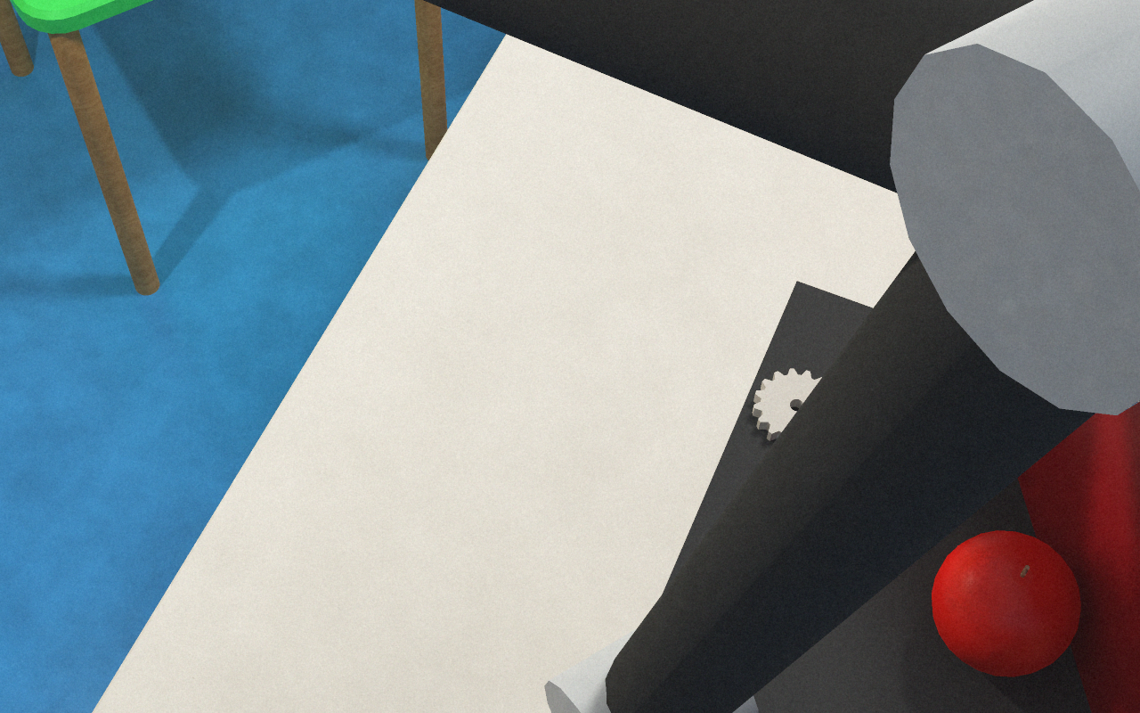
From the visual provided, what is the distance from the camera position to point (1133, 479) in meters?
0.835

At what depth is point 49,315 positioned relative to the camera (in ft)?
6.237

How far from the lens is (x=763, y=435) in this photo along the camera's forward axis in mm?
1008

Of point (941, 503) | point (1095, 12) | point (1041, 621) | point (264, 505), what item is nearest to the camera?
point (1095, 12)

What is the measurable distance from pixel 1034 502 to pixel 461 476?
334 mm

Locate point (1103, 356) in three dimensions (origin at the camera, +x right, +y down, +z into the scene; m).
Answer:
(0.091, 0.000, 0.286)

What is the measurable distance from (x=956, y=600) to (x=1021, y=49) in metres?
0.658

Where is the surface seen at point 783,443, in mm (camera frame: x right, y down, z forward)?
(60, 24, 472)

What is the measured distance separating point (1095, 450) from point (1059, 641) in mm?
103

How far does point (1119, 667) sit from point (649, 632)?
0.335m

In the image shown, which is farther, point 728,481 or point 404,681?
point 728,481

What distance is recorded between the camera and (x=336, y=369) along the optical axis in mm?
1025

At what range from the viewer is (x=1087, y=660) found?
3.013ft

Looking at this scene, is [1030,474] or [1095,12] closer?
[1095,12]

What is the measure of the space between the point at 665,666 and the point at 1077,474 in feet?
1.156

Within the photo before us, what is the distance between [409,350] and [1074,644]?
426 mm

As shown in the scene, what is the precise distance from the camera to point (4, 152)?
2.022m

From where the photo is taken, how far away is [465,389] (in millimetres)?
1020

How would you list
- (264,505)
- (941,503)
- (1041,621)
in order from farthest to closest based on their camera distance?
(264,505), (1041,621), (941,503)

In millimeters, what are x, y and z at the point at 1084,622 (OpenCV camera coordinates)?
(281, 146, 918)

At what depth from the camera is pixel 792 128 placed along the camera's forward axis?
1.151ft

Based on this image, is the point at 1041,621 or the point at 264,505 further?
the point at 264,505

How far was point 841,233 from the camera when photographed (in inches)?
42.90
